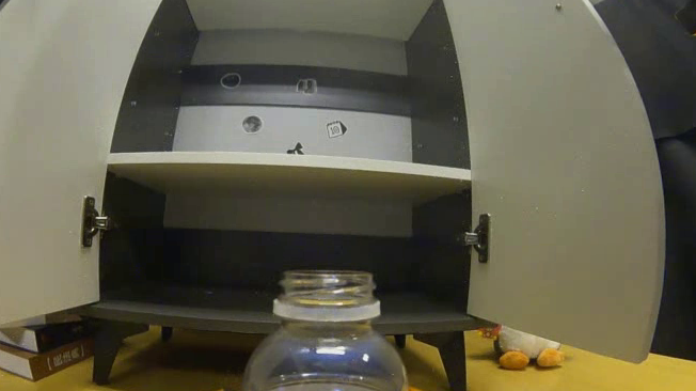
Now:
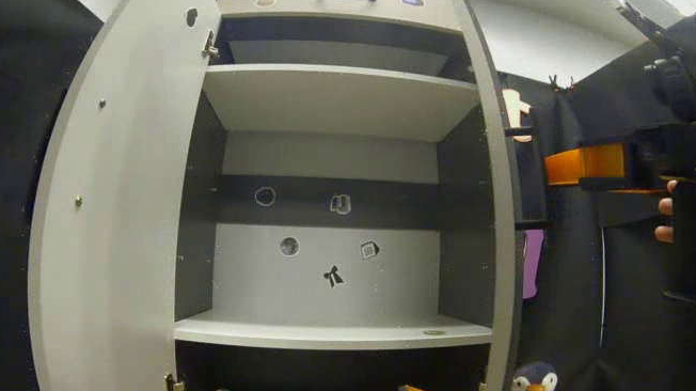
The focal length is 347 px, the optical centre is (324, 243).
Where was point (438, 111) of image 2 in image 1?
[405, 7]
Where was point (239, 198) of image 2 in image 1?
[205, 83]
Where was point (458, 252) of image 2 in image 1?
[429, 135]
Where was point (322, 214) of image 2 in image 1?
[288, 95]
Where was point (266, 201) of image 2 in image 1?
[231, 84]
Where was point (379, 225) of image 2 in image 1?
[347, 108]
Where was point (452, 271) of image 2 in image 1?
[423, 149]
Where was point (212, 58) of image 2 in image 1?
out of view
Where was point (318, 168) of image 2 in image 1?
[285, 57]
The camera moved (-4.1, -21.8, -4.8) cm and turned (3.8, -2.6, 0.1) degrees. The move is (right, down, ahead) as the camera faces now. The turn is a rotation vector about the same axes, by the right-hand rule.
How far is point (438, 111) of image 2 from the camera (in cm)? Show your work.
Match in image 1: (405, 7)
Lens distortion: too large to triangulate
Depth ≈ 56.0 cm
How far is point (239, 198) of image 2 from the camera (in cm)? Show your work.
Match in image 1: (205, 83)
Lens distortion: too large to triangulate
Depth ≈ 67.7 cm
